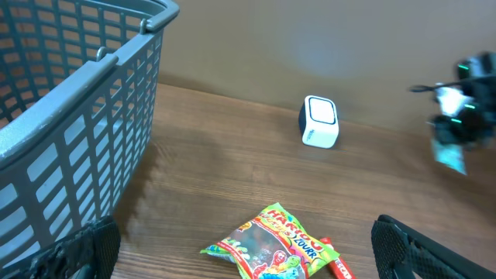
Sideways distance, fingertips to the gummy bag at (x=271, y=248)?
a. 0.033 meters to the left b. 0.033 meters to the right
b
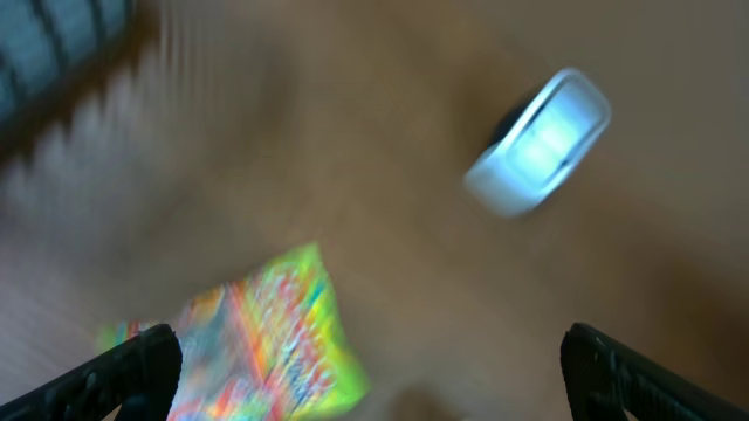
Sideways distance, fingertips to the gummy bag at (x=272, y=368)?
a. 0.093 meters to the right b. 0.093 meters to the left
b
